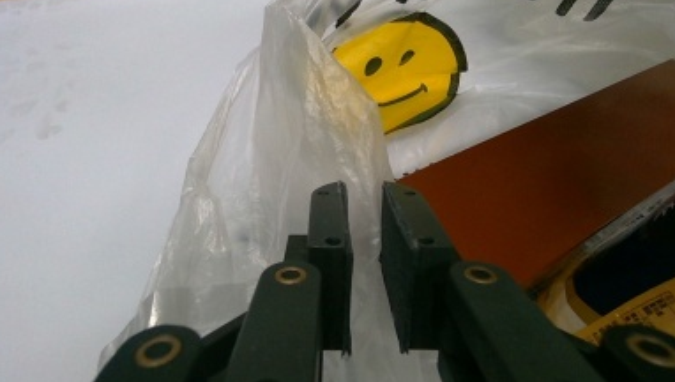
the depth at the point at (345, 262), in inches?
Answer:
Roughly 3.1 in.
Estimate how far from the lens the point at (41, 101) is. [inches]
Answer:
Roughly 8.7 in.
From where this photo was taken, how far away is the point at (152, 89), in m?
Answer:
Roughly 0.238 m.
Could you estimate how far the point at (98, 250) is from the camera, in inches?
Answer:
Roughly 6.4 in.
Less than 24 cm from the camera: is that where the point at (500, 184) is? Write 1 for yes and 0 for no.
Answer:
1
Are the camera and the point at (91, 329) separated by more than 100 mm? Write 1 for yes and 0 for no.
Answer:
1
